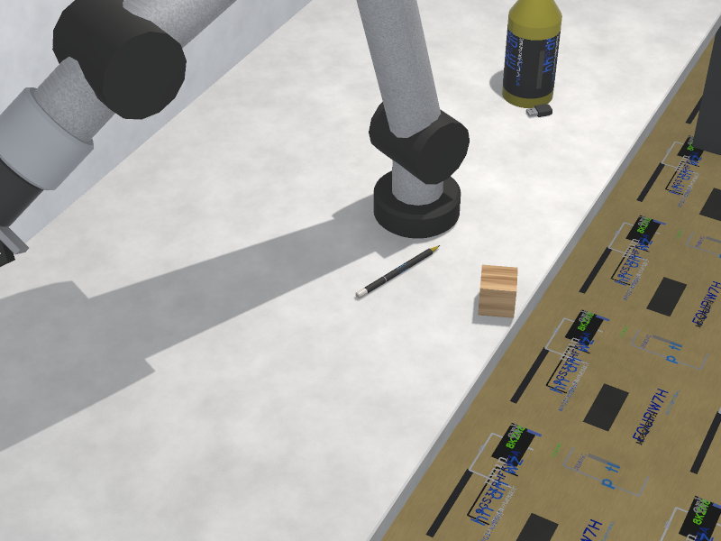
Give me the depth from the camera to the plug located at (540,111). I'd say 1.58 metres.
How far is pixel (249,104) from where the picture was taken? The camera is 1.61 metres from pixel (249,104).
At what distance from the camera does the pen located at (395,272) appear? It's roughly 1.35 metres from the lens.
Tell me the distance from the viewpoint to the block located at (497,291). 1.28 metres or so.
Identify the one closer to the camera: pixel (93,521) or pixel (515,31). The closer one is pixel (93,521).
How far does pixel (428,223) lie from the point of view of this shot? 1.39 metres.
